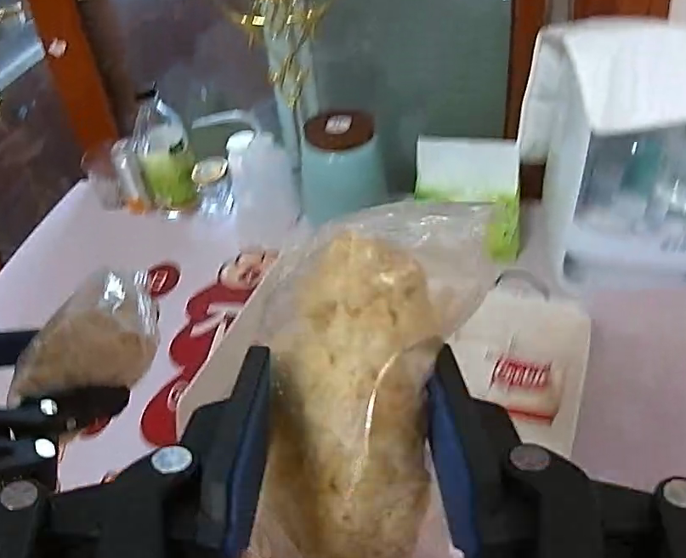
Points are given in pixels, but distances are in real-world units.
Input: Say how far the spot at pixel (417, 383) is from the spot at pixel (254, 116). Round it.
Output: Straight line: 65 cm.
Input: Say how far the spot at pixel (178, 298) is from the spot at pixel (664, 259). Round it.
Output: Straight line: 54 cm.
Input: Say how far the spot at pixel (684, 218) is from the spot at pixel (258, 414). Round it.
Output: Straight line: 49 cm.
